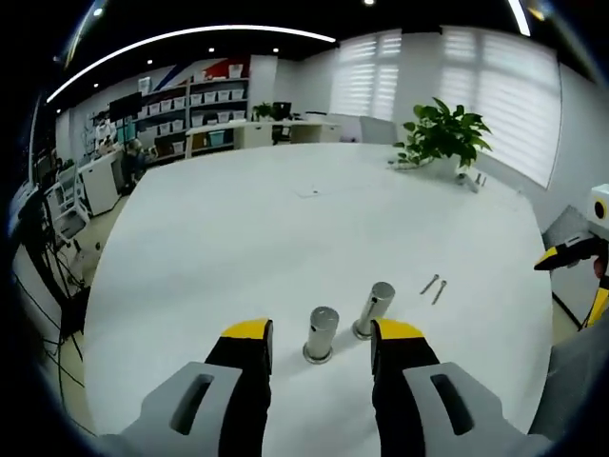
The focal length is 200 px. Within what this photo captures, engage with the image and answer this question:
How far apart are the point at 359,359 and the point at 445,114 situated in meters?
0.948

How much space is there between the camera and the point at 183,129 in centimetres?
336.9

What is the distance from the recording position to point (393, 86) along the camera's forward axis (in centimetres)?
229.4

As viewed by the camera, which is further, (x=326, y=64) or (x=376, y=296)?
(x=326, y=64)

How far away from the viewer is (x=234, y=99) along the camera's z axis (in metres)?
3.681

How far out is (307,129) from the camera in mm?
3048

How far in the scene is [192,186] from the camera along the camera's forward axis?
45.6cm

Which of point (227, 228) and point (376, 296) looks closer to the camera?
point (376, 296)

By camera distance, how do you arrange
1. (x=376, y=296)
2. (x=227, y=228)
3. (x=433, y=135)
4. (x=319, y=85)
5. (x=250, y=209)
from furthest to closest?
(x=319, y=85) → (x=433, y=135) → (x=250, y=209) → (x=227, y=228) → (x=376, y=296)

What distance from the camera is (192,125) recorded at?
3.464 m

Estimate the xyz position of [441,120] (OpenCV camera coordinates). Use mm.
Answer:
(545, -502, 672)

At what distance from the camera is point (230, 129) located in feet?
12.744

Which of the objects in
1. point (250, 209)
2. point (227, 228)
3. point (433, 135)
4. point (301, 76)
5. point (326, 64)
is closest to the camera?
point (227, 228)

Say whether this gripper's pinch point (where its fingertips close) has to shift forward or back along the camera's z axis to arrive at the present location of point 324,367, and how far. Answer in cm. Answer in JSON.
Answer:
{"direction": "forward", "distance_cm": 3.4}

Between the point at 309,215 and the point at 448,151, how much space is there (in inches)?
26.68

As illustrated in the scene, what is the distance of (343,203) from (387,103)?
9.888 feet

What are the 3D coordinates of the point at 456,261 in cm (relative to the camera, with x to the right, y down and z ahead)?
(23.6, 4.8, 28.5)

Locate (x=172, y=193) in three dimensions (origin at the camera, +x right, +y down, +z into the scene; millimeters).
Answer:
(-373, -102, 413)

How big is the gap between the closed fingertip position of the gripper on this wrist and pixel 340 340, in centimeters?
7.6

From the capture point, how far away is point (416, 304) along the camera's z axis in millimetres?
214

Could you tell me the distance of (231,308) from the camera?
0.627 ft

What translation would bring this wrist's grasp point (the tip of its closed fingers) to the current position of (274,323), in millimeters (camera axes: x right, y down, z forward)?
(-47, 31, 70)

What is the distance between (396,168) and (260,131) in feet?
7.441

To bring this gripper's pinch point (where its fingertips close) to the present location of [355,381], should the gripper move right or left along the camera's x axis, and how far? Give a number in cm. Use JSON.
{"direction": "right", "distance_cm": 2.9}

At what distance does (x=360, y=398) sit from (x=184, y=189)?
555 mm

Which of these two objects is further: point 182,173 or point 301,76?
point 301,76

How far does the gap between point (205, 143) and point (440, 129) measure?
4.685 m
